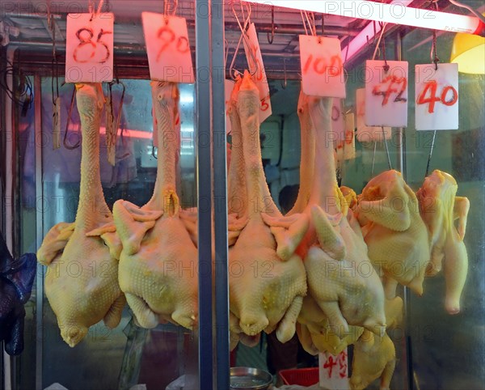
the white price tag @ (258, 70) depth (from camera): 4.4 ft.
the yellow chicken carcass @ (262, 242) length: 1.4 ft.
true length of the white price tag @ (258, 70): 0.5 ft.
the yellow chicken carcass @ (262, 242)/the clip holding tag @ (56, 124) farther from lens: The clip holding tag.
